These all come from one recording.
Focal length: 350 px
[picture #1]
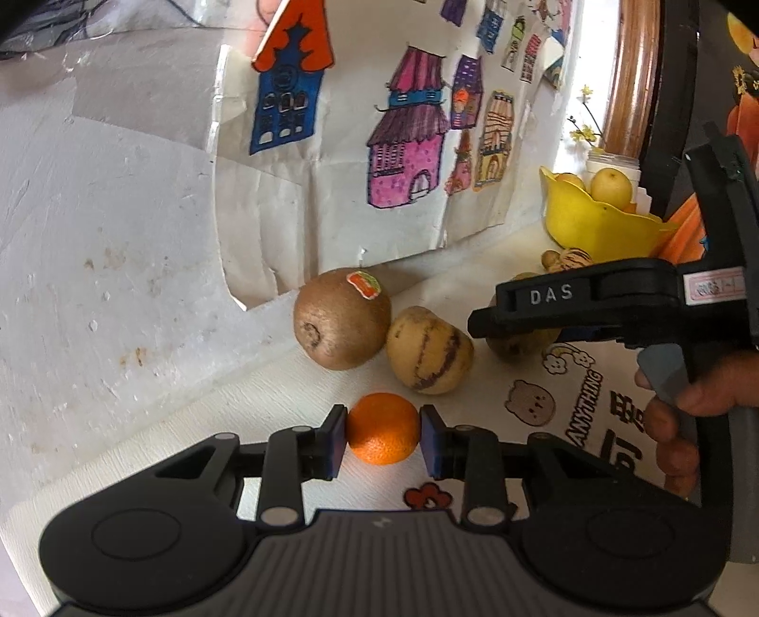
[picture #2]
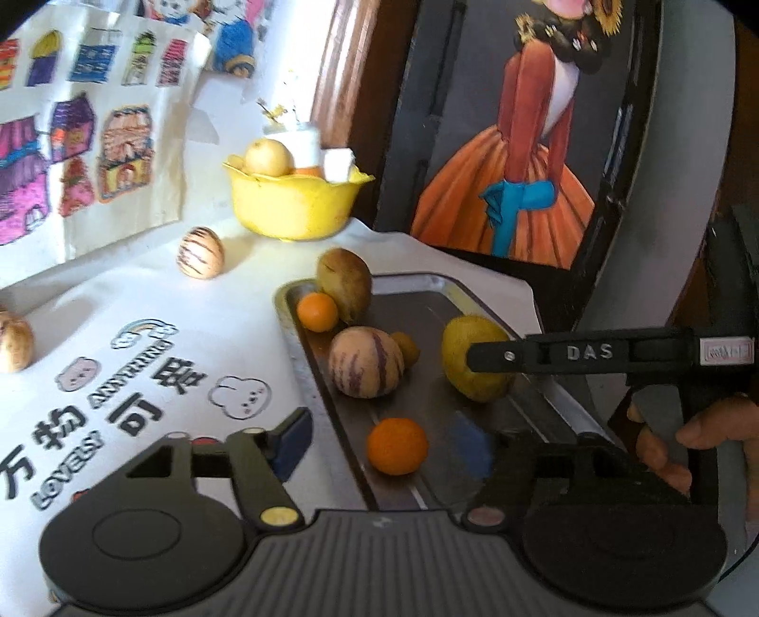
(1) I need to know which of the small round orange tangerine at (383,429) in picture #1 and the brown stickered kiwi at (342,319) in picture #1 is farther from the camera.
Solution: the brown stickered kiwi
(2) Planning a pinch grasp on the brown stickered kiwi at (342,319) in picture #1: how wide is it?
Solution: 0.056 metres
